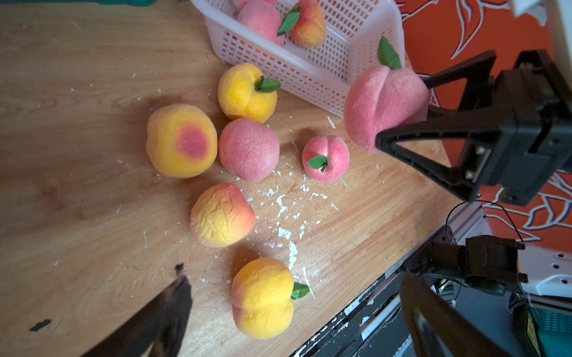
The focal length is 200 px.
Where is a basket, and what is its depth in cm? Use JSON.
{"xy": [316, 73], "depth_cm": 26.8}
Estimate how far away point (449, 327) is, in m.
0.06
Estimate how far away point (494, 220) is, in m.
0.59
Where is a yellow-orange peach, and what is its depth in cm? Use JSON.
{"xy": [308, 31], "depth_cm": 35.4}
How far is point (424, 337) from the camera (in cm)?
7.3
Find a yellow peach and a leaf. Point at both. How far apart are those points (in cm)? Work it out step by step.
Yellow peach: pixel (223, 220), depth: about 21.5 cm
Leaf: pixel (388, 57), depth: about 19.3 cm
Offset in the image plane: about 22.5 cm
Depth offset = 21.5 - 19.3 = 2.2 cm
Straight-line distance = sqrt(offset in the image plane^2 + depth offset^2) = sqrt(22.5^2 + 2.2^2) = 22.6 cm
